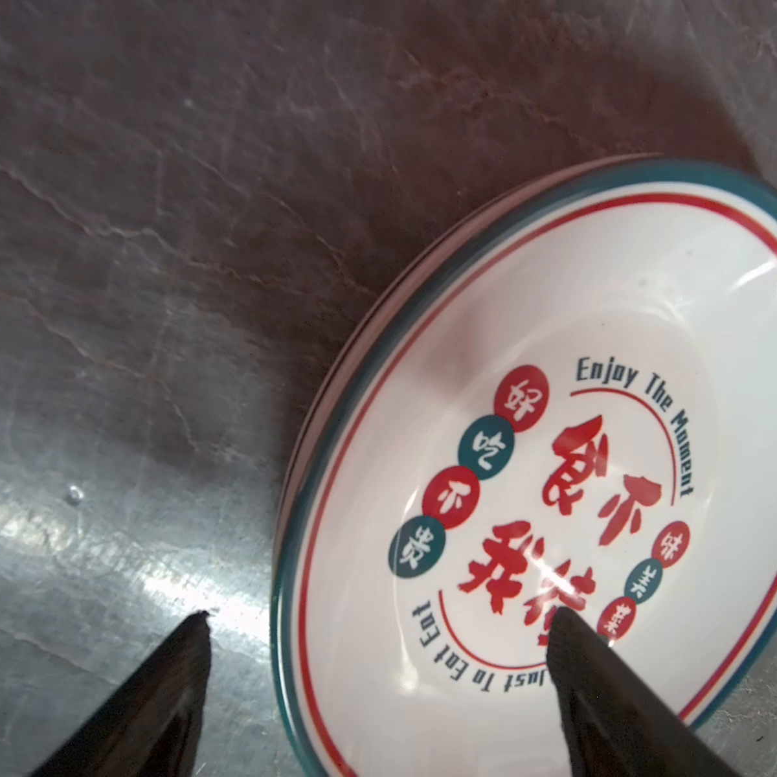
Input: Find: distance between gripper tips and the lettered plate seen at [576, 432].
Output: 81 mm
